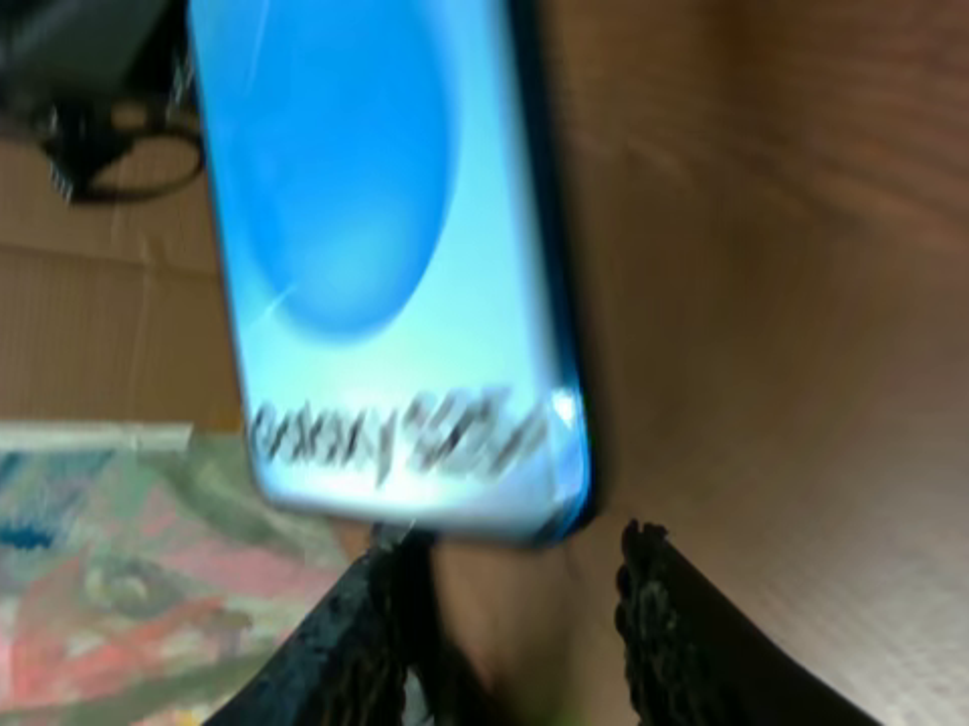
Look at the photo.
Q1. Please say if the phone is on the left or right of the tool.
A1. Left.

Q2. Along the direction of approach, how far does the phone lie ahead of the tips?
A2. ~0.7 in.

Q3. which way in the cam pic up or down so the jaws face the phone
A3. Up.

